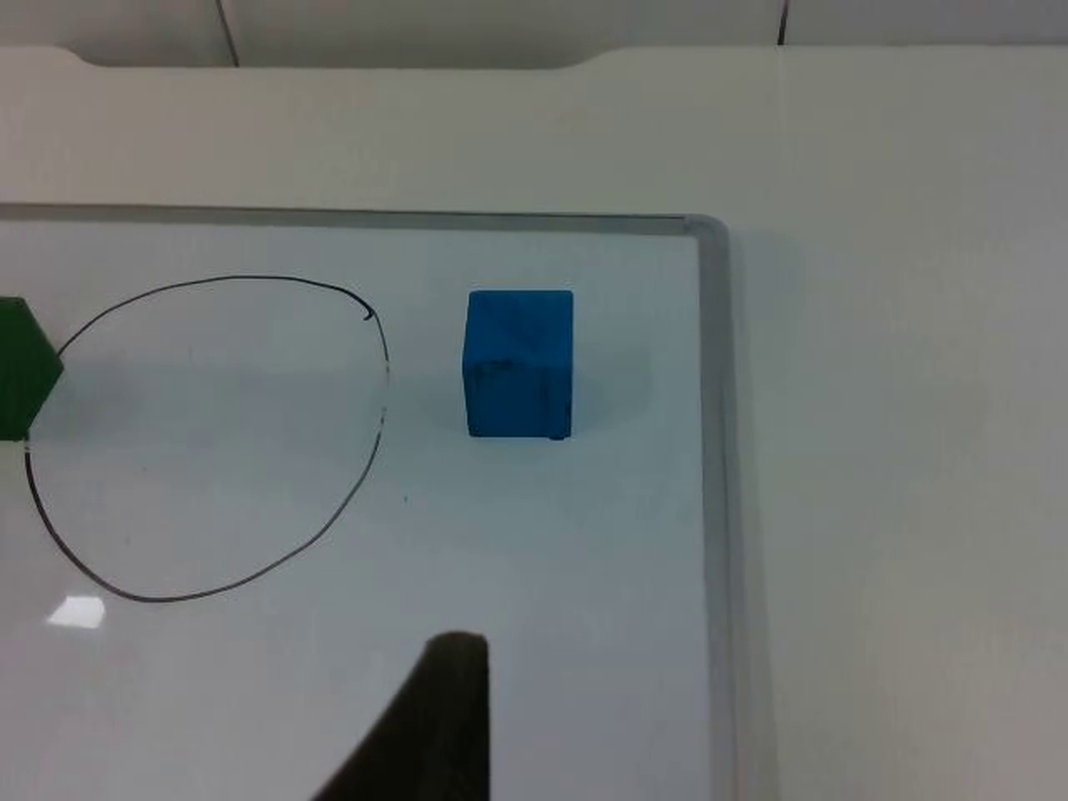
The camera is 37 cm above the tabletop.
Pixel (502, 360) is 5 cm above the tabletop.
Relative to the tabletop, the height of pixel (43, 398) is 0 cm.
